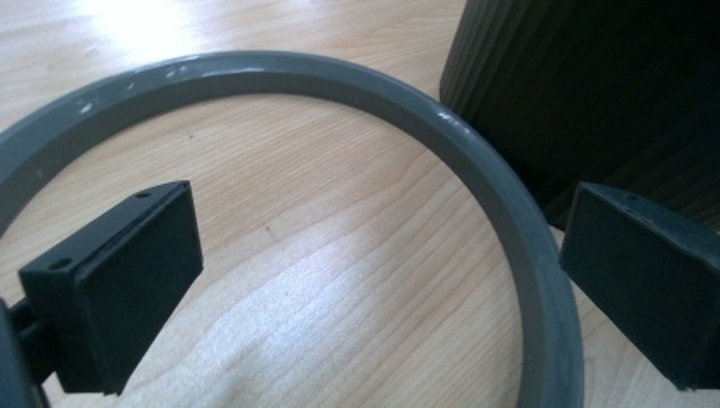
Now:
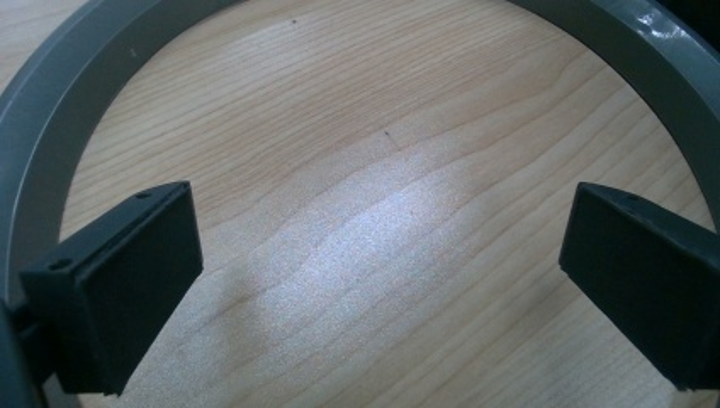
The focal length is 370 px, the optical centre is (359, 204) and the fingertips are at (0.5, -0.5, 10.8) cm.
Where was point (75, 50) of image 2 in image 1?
out of view
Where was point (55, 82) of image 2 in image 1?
out of view
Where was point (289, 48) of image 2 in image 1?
[187, 160]
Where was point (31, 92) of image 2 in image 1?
out of view
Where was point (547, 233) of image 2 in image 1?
[395, 300]
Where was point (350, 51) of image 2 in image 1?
[239, 160]
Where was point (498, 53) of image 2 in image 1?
[359, 155]
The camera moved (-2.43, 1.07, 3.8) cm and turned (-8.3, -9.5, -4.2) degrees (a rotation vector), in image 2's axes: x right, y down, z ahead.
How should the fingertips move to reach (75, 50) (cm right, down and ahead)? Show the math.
In image 1: out of view, so can't triangulate
Depth ≈ 12.3 cm
Right of the camera ≈ -9.6 cm
Down from the camera ≈ -5.2 cm
Offset = (right, down, depth) - fingertips = (-9.6, -5.2, 12.3) - (0.5, -0.5, 10.8) = (-10.1, -4.7, 1.5) cm
Between the fingers? no
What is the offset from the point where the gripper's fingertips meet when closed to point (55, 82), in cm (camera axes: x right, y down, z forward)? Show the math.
In image 1: out of view, so can't triangulate
Depth ≈ 11.8 cm
Right of the camera = (x - centre x) * depth / focal length = (55 - 359) * 11.8 / 370 = -9.7 cm
Down from the camera = (y - centre y) * depth / focal length = (82 - 204) * 11.8 / 370 = -3.9 cm
Offset = (right, down, depth) - fingertips = (-9.7, -3.9, 11.8) - (0.5, -0.5, 10.8) = (-10.2, -3.4, 1.0) cm
Between the fingers? no
